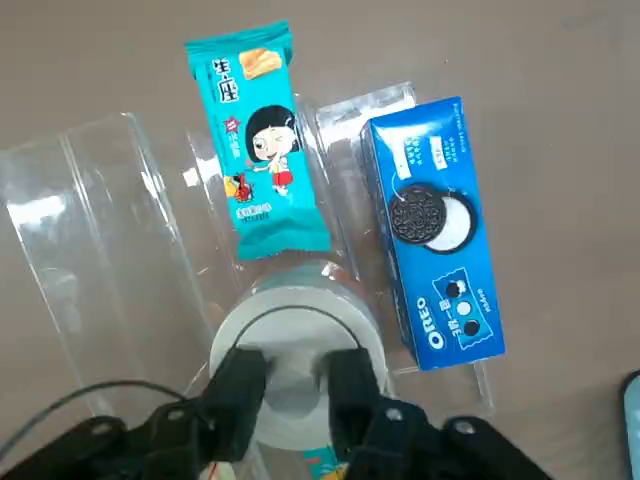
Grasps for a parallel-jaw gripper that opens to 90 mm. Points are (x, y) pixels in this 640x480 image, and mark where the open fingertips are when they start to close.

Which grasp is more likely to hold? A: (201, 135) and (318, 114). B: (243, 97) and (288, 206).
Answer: A

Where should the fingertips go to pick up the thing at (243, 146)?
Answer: [[210, 163], [322, 142]]

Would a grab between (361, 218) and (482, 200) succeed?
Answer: Yes

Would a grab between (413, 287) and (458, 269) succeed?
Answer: No

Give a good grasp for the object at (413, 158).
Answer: [[371, 263], [489, 229]]

